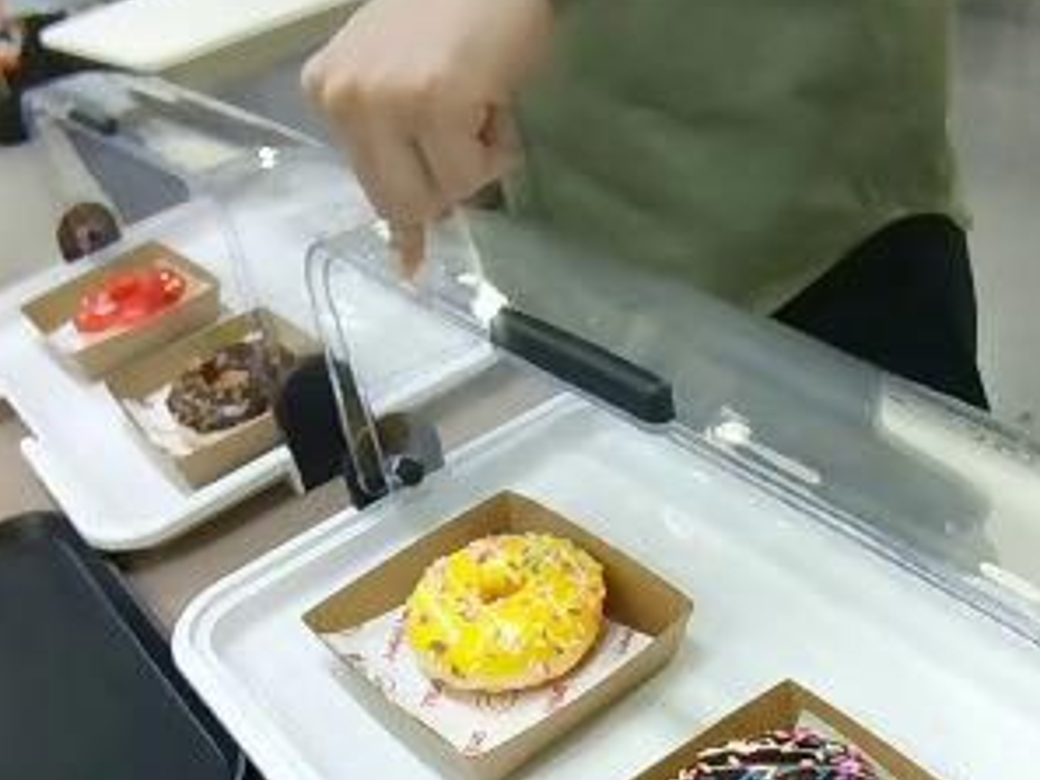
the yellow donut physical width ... 0.089 metres
